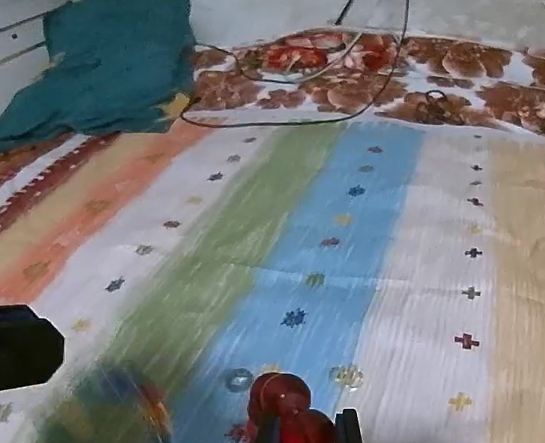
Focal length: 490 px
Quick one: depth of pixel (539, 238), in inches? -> 18.1 in from the camera.
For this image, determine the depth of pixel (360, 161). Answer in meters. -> Around 0.648 m.
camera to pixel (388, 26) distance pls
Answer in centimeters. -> That's 100.2 cm.
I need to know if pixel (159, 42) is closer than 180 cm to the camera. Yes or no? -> yes
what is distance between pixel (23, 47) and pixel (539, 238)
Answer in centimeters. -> Looks like 125.0 cm.
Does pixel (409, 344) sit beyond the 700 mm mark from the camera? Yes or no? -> no
